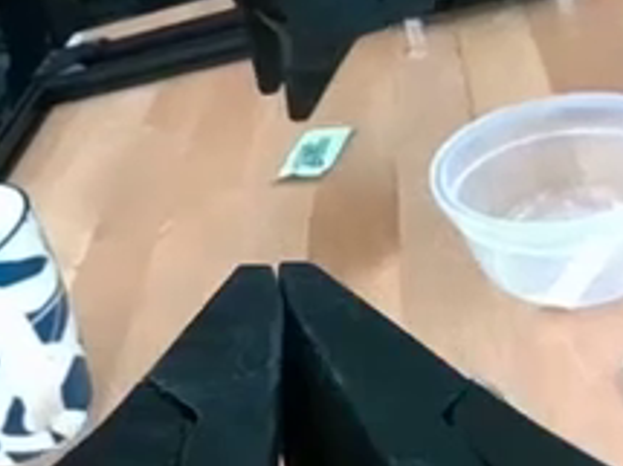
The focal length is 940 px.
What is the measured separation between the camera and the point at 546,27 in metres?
0.64

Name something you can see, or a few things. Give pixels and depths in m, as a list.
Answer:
- table (201, 259): 0.514 m

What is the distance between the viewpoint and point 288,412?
0.301ft

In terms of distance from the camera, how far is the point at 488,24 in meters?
0.67

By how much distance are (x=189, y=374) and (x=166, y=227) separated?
1.573 ft

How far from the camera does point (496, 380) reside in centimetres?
38.8

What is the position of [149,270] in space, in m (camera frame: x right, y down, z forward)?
(-0.091, 0.021, 0.515)

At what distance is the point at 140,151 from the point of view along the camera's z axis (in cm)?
64.7

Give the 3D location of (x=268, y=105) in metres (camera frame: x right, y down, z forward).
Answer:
(-0.032, -0.089, 0.650)

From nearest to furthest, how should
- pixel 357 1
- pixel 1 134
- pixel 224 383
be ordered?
pixel 224 383 → pixel 357 1 → pixel 1 134

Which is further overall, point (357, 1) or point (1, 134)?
point (1, 134)

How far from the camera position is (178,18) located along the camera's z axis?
85.4cm

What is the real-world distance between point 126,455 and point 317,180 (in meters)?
0.49

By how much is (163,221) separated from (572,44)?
27.9 cm

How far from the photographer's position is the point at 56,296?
39.3 cm

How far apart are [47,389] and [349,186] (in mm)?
215

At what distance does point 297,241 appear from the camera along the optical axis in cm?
50.5
